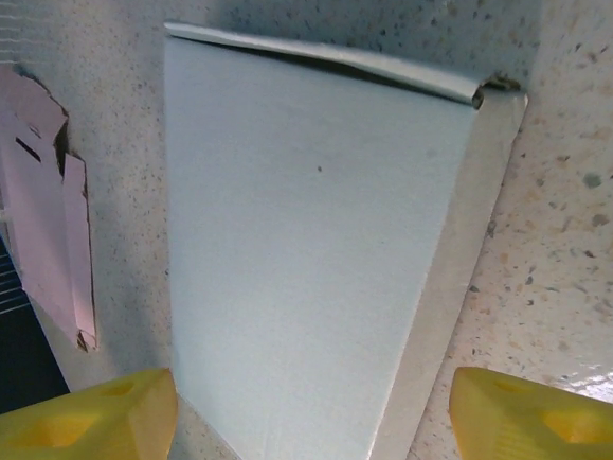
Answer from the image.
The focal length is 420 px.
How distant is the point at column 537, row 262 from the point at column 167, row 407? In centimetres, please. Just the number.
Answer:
10.4
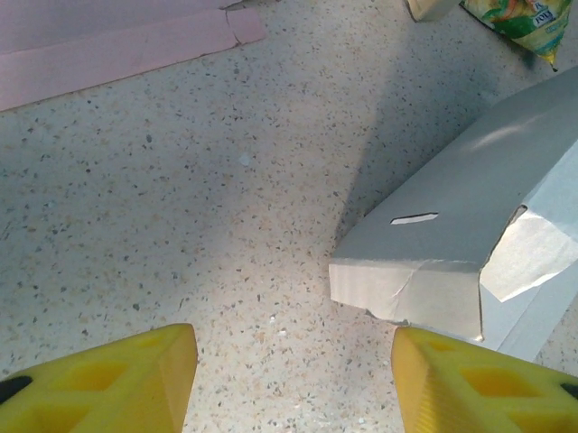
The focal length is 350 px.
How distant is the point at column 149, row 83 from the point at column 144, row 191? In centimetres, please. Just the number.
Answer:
7.6
